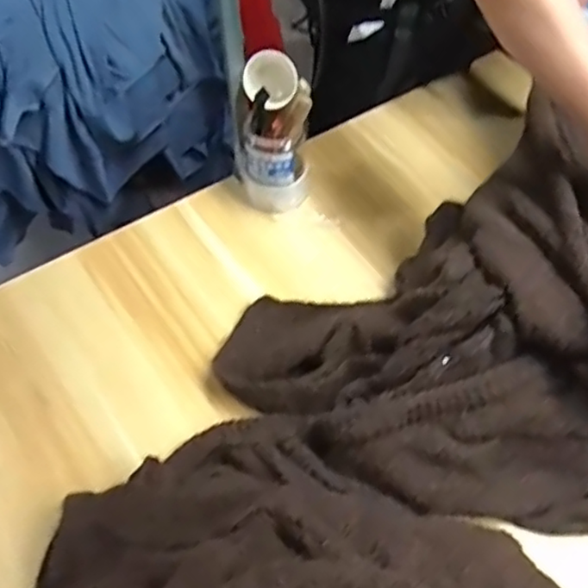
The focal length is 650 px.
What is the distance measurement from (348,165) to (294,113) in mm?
163

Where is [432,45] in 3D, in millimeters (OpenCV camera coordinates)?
(197, -351, 912)

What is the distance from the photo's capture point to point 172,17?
103.9 centimetres

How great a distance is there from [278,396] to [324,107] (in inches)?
20.00

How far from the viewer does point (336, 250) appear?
87.8cm

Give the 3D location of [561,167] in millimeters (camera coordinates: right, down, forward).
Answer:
(285, -134, 667)

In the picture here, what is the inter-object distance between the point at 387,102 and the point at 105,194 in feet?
1.506

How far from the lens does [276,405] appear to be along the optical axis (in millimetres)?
681

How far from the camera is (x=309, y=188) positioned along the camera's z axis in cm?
88.8

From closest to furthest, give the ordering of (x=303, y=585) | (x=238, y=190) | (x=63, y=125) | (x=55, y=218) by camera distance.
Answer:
(x=303, y=585) < (x=238, y=190) < (x=63, y=125) < (x=55, y=218)

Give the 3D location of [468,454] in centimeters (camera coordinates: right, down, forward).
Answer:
(16.6, 15.3, 59.5)

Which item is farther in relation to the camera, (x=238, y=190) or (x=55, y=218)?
(x=55, y=218)

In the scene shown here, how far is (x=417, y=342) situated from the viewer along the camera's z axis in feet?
2.039

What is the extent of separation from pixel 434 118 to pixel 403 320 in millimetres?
397

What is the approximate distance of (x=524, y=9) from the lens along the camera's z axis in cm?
58.1

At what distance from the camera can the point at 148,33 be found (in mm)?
1003

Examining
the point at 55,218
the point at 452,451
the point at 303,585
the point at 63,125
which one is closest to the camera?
the point at 303,585

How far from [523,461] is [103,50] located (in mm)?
796

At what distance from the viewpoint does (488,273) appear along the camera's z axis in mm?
614

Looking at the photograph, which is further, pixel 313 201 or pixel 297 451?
pixel 313 201

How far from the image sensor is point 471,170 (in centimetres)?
90.6

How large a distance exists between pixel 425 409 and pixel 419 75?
567mm

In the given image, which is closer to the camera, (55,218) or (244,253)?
(244,253)
